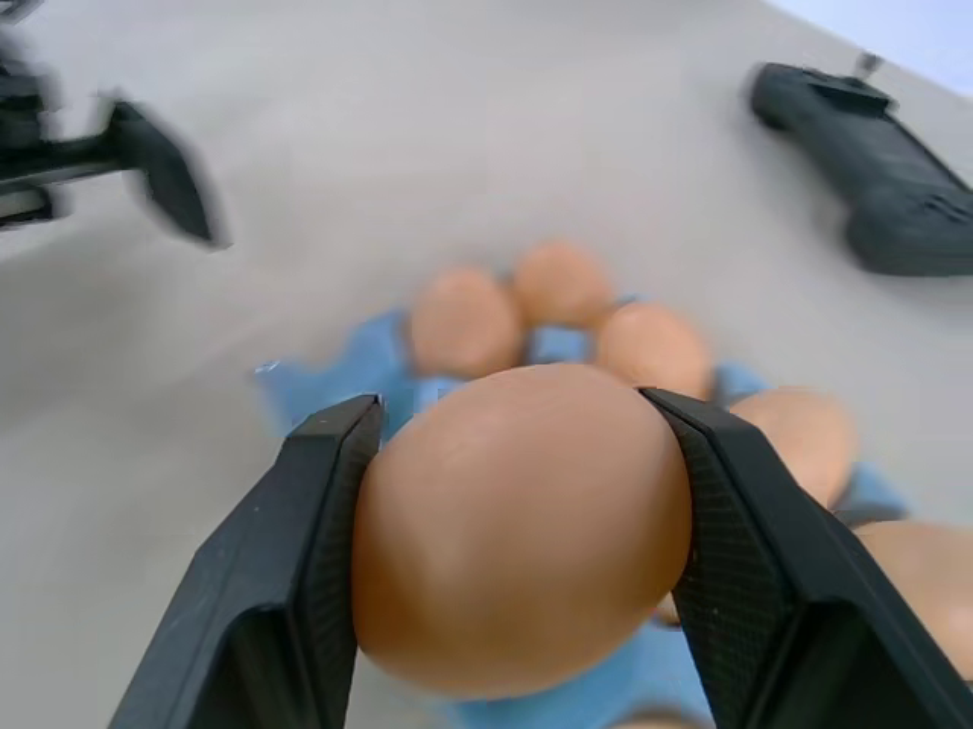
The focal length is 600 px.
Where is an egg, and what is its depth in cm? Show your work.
Position in the image: (522, 520)
Opposite edges: (354, 530), (689, 530)
Apparent span = 689 - 354 = 335 px
Real span ≈ 4.3 cm
Depth = focal length × real span / apparent span = 600 × 4.3 / 335 = 7.7 cm
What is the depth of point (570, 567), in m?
0.071
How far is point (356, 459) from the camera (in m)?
0.080
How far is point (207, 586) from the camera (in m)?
0.061
